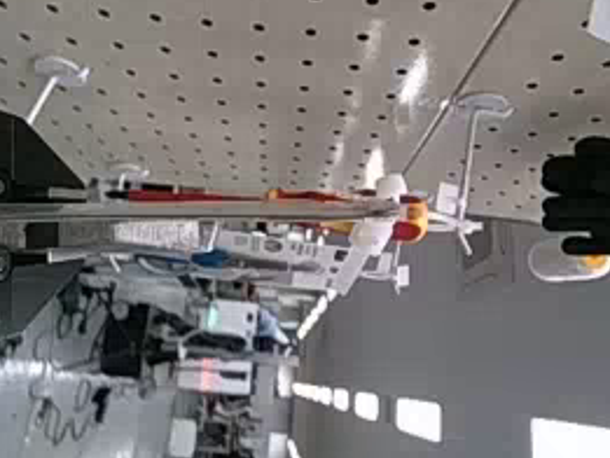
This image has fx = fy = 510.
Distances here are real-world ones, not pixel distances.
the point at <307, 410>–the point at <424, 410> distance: 7.4 feet.
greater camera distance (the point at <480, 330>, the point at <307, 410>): The point at <307, 410>.
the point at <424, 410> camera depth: 11.8 feet.
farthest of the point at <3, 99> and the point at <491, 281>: The point at <491, 281>.
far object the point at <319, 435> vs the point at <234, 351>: The point at <319, 435>.
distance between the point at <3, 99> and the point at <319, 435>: 18.9 feet.
